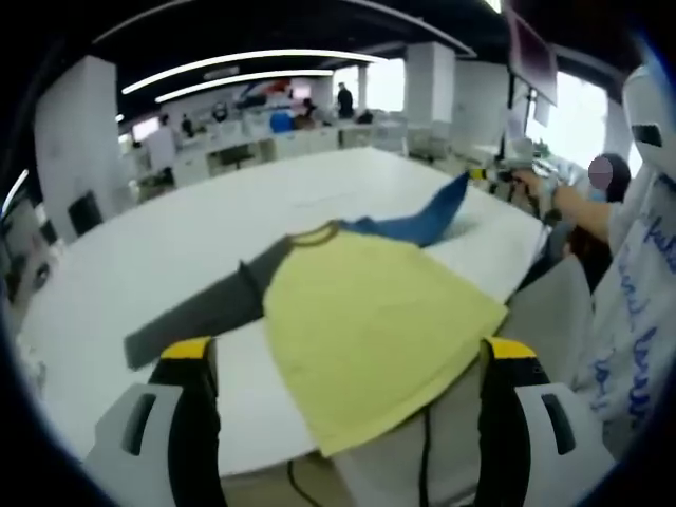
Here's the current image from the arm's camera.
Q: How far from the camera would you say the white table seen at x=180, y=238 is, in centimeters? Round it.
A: About 52 cm
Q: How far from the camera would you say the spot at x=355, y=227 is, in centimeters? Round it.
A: About 55 cm
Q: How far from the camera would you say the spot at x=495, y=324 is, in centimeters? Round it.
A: About 31 cm
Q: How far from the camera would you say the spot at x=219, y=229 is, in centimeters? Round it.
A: About 56 cm
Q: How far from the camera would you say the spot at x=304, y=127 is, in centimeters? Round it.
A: About 234 cm
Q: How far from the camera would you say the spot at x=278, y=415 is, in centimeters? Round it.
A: About 21 cm
